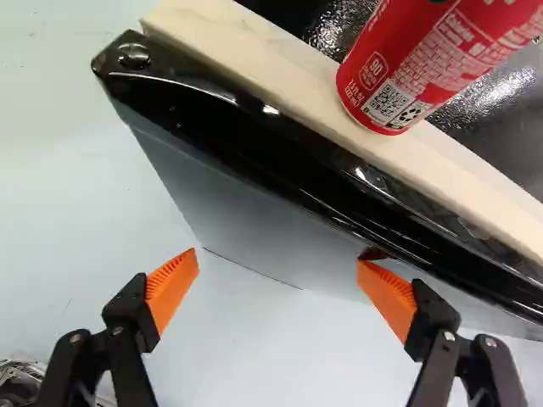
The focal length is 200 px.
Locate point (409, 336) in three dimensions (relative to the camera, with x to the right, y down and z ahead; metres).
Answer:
(0.072, 0.070, 0.112)

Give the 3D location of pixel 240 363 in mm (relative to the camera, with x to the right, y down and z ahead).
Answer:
(-145, 558, 737)

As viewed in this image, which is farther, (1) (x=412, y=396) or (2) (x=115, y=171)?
(2) (x=115, y=171)

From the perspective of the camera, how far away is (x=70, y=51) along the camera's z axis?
33.18 inches

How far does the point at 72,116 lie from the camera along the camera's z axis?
777 millimetres

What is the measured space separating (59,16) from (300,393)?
6.438ft

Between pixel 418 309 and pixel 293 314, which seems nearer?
pixel 418 309

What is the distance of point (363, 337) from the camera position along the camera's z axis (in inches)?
35.68

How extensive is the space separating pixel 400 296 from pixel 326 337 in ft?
2.92

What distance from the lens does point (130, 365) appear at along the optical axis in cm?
8.5

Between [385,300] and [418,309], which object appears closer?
[418,309]

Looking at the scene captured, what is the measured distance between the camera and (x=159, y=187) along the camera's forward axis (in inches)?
31.88

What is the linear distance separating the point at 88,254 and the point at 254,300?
60.0 centimetres

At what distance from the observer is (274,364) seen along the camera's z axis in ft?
2.53

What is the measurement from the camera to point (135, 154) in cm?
81.3

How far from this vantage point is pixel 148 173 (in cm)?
81.1

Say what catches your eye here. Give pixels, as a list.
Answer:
- small domed disc [132, 57]
- red drink can [403, 71]

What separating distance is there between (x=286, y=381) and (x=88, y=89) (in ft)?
4.68
